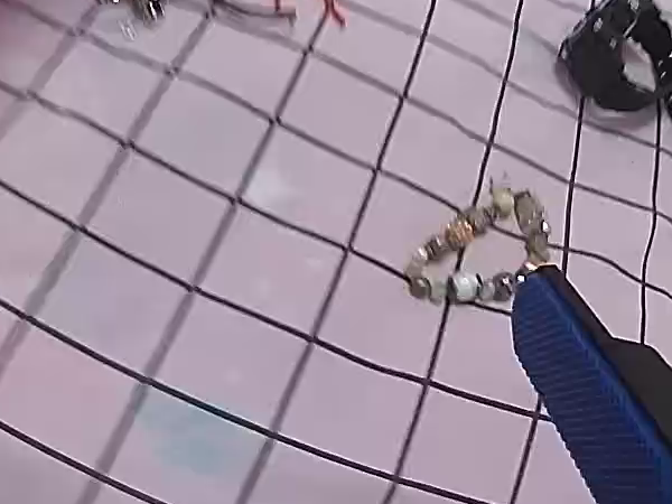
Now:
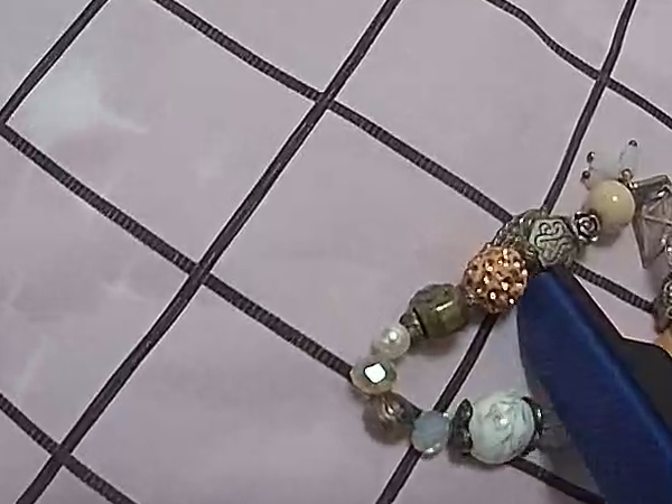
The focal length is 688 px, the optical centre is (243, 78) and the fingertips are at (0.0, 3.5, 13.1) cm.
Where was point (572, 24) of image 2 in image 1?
[474, 118]
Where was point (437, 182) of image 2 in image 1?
[429, 199]
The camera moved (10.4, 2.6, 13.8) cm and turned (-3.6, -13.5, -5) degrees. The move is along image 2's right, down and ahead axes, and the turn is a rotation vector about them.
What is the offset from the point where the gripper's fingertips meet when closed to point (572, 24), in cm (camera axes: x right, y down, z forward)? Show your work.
Match in image 1: (474, 118)
Lens distortion: large, but it has little effect on this depth
Corrected for the turn = (474, 118) rotated by (3.6, 13.5, 5) degrees = (670, 107)
Shift in x = 670 - 572 = 98 px
Pixels from centre = 670 - 243 = 427 px
Depth = (focal length * move right - pixels from centre * move ahead) / shift = (688 * 10.4 - 427 * 13.8) / 98 = (7155.2 - 5892.6) / 98 = 1262.6 / 98 = 12.9 cm
Right of the camera ~ 6.7 cm
Down from the camera ~ -1.1 cm
Offset = (right, down, depth) - fingertips = (6.7, -1.1, 12.9) - (0.0, 3.5, 13.1) = (6.7, -4.6, -0.2) cm
Between the fingers? no
